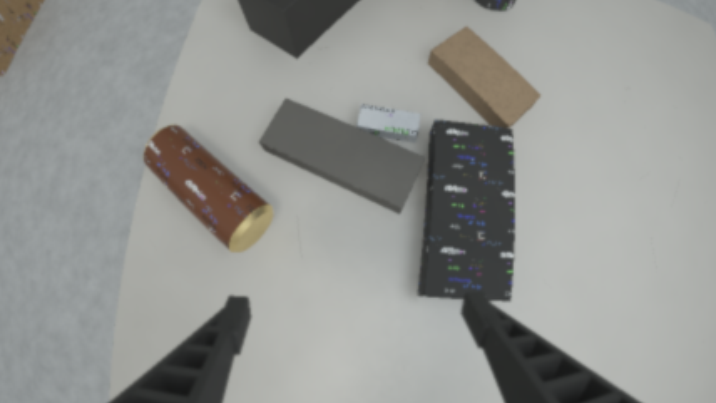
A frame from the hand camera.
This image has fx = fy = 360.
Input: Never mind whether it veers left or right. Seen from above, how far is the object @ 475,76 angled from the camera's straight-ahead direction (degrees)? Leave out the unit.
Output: 37
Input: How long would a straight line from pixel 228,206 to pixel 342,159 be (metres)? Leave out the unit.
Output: 0.11
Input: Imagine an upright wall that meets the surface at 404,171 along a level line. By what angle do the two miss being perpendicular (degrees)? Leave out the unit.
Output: 0
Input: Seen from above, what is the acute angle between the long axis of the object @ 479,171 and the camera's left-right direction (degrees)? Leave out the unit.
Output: 83
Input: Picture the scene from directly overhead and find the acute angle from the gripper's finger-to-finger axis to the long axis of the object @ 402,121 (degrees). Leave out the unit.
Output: 13
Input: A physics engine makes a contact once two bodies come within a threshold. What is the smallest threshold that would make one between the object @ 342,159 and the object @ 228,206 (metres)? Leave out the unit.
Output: 0.04
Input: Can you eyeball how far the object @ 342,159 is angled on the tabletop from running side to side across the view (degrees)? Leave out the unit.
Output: 26
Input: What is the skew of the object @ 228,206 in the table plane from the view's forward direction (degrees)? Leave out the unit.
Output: 50
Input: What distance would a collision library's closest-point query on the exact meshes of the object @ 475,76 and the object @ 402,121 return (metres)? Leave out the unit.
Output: 0.06
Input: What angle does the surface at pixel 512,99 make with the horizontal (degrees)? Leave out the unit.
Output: 0
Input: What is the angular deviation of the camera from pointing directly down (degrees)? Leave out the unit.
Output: 14
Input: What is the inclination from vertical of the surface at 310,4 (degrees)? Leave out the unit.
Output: 0
